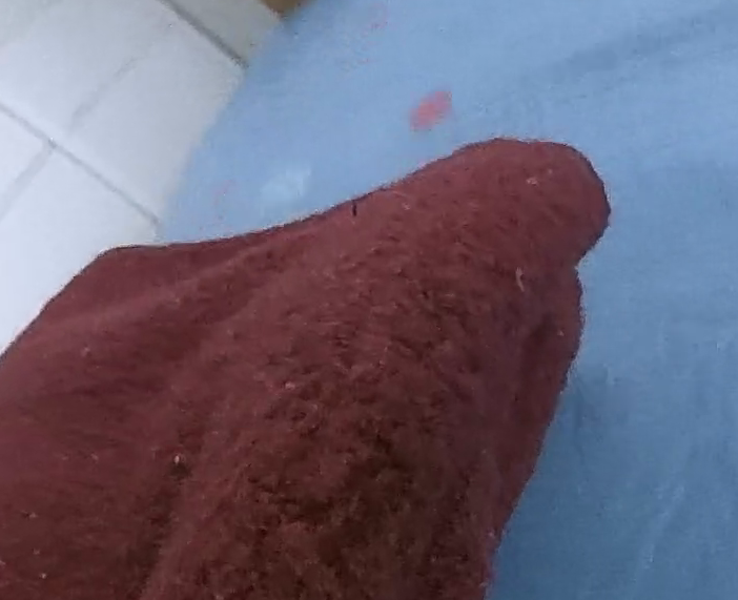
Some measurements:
Along the camera's viewing axis, the spot at pixel (211,6) is 1645 millimetres out.
Along the camera's viewing axis, the spot at pixel (583,558) is 166 millimetres out.
Along the camera's viewing axis, the spot at pixel (44,109) is 1258 millimetres out.
Along the camera's viewing axis, the spot at pixel (406,123) is 476 millimetres out.
Along the camera's viewing axis, the spot at pixel (612,75) is 329 millimetres out.
Along the camera's viewing axis, the spot at pixel (698,314) is 194 millimetres out.
